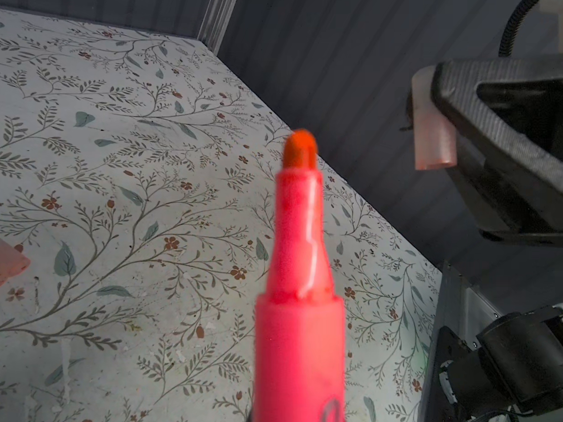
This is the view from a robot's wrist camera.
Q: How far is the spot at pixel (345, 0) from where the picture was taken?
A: Around 60.1 cm.
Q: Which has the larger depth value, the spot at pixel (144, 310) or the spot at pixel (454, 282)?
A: The spot at pixel (454, 282).
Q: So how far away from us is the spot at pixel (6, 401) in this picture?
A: Around 18.4 cm.
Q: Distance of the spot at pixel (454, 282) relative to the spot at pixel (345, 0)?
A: Around 55.3 cm.
